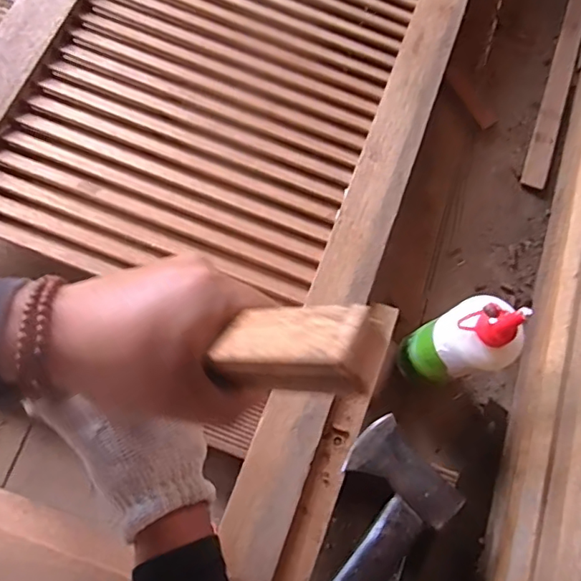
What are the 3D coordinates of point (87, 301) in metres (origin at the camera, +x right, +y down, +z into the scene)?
(-0.098, 0.005, 0.253)

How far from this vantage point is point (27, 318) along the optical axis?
238 mm

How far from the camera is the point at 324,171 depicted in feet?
1.984

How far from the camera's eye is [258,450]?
0.506 meters

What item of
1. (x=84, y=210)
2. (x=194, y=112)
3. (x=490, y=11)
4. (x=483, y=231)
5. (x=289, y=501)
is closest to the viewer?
(x=289, y=501)

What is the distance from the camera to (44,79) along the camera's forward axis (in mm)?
612

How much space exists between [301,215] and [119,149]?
0.726 feet

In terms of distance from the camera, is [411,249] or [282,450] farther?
[411,249]

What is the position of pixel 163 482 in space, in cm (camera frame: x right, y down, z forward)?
(-8.1, 12.2, 33.3)

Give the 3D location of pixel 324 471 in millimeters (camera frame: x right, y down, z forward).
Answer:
(34, 178, 514)

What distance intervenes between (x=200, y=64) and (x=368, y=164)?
0.245m

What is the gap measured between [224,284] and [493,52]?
27.95 inches

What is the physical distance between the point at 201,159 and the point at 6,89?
0.730ft

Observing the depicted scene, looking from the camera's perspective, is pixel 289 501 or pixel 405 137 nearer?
pixel 289 501

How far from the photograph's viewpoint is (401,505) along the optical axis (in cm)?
51.2

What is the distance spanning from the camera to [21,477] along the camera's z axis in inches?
21.72

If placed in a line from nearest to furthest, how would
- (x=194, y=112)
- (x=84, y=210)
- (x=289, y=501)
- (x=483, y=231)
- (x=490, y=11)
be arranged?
(x=289, y=501) → (x=84, y=210) → (x=194, y=112) → (x=483, y=231) → (x=490, y=11)

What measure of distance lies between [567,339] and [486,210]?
0.223 m

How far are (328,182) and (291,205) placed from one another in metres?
0.052

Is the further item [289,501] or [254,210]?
[254,210]

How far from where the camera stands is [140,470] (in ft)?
1.089

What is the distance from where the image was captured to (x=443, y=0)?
0.671 meters

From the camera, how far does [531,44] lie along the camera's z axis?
780 millimetres
